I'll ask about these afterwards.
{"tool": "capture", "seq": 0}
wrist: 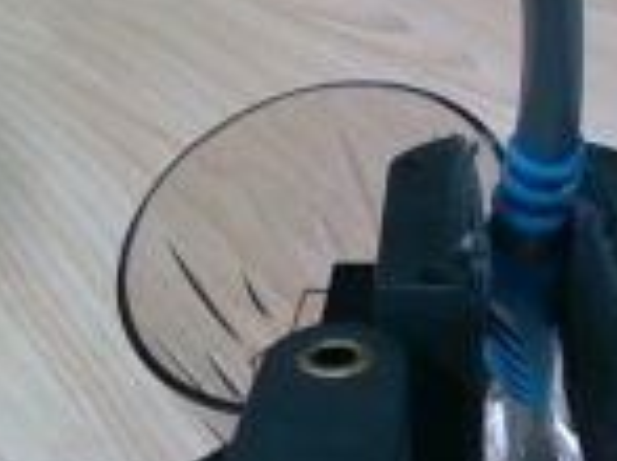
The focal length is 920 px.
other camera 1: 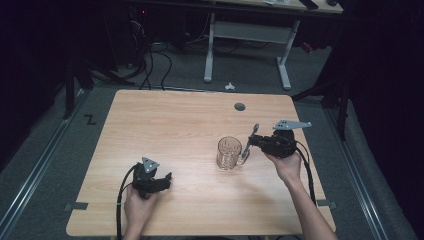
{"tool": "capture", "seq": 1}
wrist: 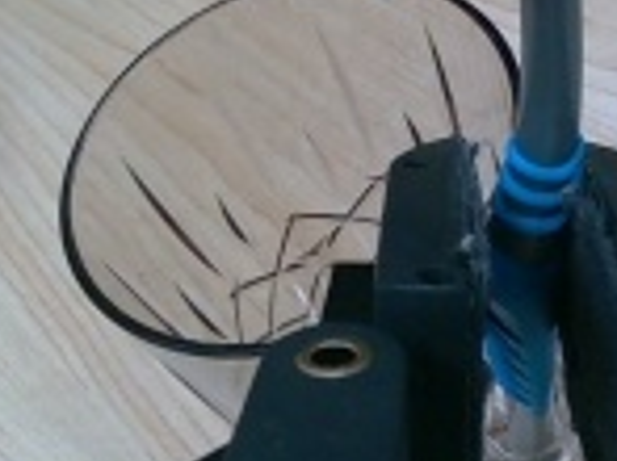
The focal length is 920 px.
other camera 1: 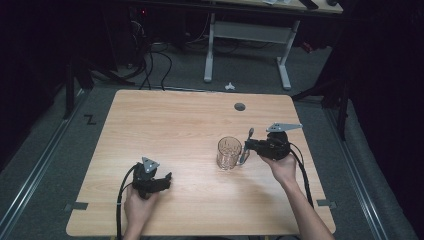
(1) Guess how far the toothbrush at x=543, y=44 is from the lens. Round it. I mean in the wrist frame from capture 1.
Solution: That's 8 cm.
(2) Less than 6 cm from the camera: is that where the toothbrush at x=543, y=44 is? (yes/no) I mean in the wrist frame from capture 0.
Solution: No.
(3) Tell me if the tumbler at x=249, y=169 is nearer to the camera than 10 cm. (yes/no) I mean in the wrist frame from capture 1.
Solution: No.
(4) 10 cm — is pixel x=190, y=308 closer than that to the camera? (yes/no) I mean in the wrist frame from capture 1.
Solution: No.
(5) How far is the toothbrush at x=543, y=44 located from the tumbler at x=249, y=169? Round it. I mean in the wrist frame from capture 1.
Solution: Roughly 12 cm.
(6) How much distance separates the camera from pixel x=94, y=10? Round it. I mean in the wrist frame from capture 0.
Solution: It's roughly 42 cm from the lens.
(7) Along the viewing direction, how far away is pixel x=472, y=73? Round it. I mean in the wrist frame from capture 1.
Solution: 16 cm, roughly.
